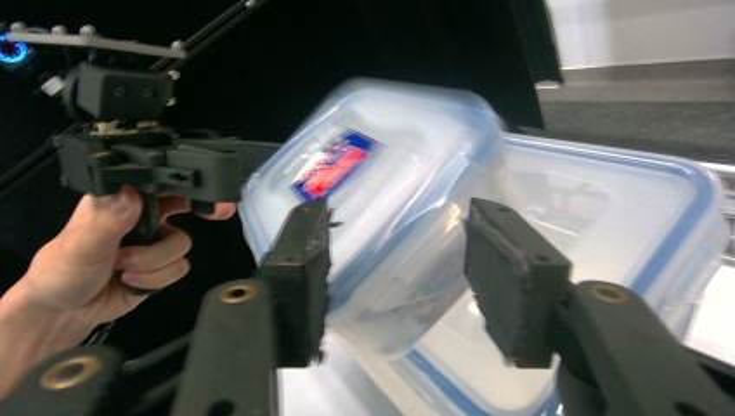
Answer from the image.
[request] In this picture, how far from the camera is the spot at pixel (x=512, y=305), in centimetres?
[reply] Around 7.5 cm.
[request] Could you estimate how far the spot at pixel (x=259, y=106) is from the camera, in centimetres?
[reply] Approximately 120.4 cm.
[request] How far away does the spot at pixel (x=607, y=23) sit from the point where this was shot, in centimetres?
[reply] I'd say 145.0 cm.
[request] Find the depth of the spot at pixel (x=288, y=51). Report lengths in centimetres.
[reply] Approximately 119.4 cm.
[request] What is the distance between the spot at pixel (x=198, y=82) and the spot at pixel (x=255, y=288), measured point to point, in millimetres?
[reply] Somewhere around 1178 mm.
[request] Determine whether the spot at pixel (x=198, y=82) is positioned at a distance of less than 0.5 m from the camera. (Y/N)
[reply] N
